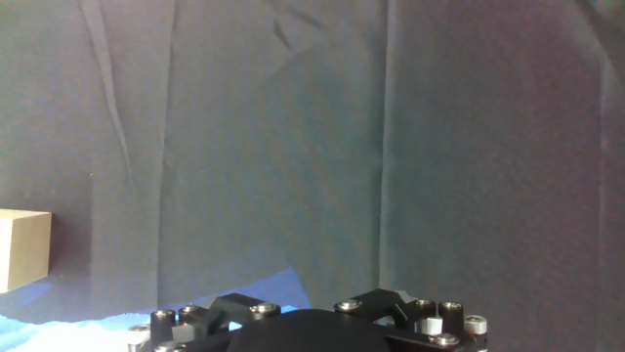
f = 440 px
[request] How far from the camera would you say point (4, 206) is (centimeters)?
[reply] I'd estimate 42 cm.
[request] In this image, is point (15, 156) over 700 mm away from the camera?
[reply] No
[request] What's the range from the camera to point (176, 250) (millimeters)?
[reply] Point (176, 250) sits about 424 mm away.
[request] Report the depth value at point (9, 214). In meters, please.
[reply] About 0.39 m from the camera.
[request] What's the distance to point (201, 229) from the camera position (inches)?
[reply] Point (201, 229) sits about 17 in away.
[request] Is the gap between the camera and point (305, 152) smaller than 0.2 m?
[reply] No
